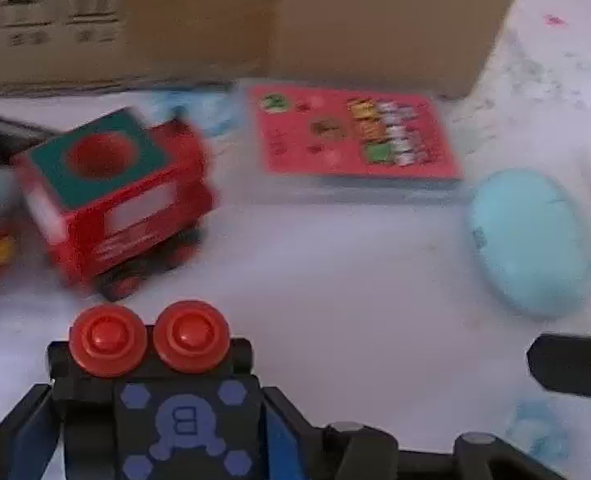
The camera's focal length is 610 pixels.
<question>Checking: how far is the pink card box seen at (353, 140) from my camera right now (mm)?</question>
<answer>222mm</answer>
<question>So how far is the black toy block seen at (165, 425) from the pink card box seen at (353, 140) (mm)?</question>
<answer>132mm</answer>
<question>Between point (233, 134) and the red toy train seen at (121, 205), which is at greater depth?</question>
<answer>point (233, 134)</answer>
